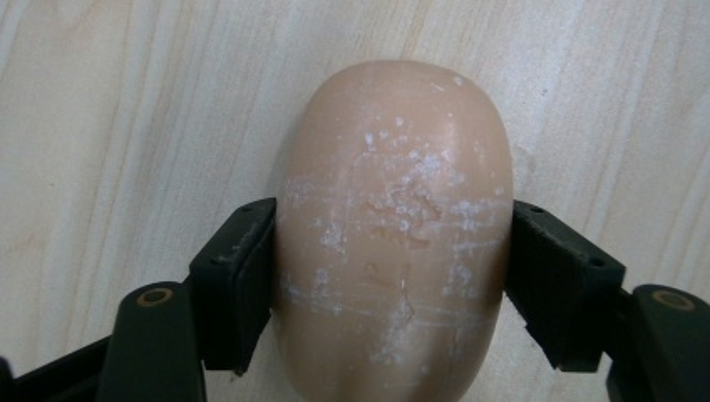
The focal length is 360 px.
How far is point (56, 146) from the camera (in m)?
0.108
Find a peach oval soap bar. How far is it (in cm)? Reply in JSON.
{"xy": [396, 198], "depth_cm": 7.0}
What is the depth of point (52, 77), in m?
0.107
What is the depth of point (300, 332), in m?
0.074
